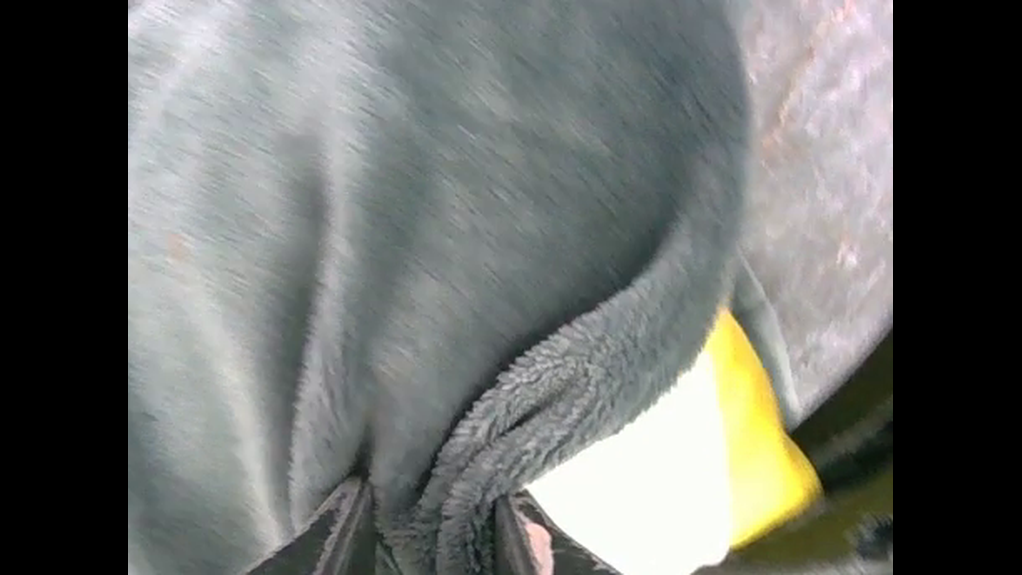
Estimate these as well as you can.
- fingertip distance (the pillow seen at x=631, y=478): 4.0 cm.
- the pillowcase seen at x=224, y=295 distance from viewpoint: 15.0 cm.
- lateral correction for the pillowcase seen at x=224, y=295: Left.
